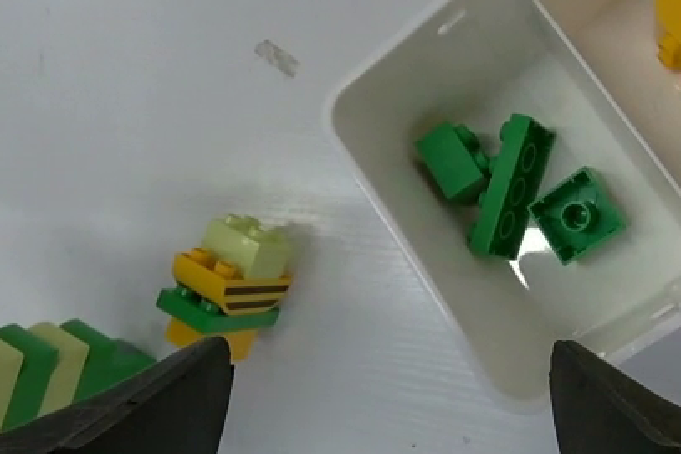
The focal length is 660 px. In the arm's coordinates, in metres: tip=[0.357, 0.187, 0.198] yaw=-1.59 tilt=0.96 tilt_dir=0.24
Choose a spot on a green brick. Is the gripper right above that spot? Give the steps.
Green brick: at (39, 354)
Going straight down, the gripper lands at: (504, 331)
Error right in the image ≈ -0.215 m
Error up in the image ≈ -0.013 m
Image right, in the arm's axes = (cos(yaw), sin(yaw)) = (cos(-1.59), sin(-1.59)) = (-0.019, -1.000)
Image up, in the arm's axes = (-sin(yaw), cos(yaw)) = (1.000, -0.019)
Move = error right × image right + error up × image up = -0.215 × (-0.019, -1.000) + (-0.013) × (1.000, -0.019) = (-0.009, 0.215) m
New position = tip + move = (0.357, 0.187) + (-0.009, 0.215) = (0.348, 0.402) m
Length of the move = √((-0.009)² + 0.215²) = 0.215 m
Lined up (within 0.02 m)? 0.215 ≥ 0.02, so no
